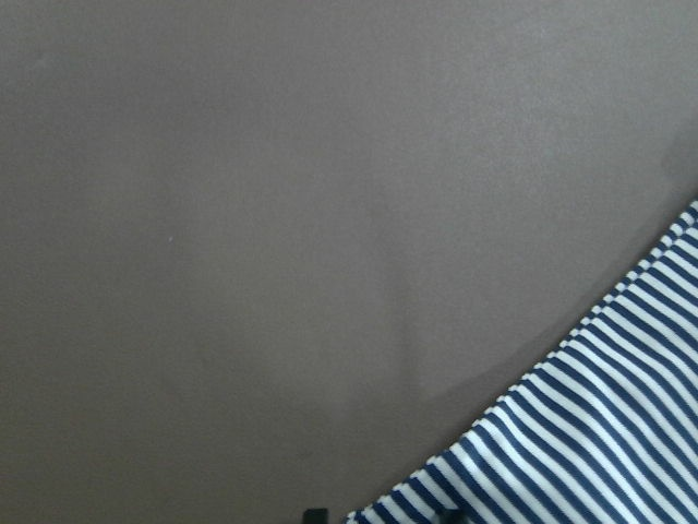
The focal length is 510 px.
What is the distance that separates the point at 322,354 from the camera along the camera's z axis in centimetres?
17.2

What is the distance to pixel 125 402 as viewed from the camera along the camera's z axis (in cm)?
16.3

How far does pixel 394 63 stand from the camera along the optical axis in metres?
0.20

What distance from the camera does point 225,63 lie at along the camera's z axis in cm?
18.8

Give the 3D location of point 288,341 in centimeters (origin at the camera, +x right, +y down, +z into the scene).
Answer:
(-2.1, 2.6, 17.2)

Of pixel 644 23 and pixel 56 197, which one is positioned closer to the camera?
pixel 56 197

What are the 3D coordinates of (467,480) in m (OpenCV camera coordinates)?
(0.038, 0.069, 0.162)

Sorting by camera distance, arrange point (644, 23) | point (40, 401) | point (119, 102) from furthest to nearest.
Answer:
point (644, 23), point (119, 102), point (40, 401)

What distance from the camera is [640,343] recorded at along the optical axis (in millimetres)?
178

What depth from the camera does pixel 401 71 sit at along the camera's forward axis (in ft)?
0.64

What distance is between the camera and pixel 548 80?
20.0 centimetres

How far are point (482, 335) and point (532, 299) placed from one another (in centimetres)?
2.3

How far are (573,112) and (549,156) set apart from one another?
0.86 inches

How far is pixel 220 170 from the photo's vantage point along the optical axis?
0.592 feet

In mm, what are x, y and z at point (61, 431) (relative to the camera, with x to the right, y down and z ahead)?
(-91, 53, 160)

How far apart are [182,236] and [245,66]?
0.223 feet

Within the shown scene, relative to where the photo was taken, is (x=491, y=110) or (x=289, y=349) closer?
(x=289, y=349)

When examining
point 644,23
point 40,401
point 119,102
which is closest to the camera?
point 40,401

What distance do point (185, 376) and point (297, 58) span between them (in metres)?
0.12

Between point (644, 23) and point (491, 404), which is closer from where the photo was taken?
point (491, 404)

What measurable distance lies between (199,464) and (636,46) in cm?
23.0

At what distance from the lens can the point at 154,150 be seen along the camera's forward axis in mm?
179

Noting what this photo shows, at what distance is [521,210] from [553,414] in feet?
0.24
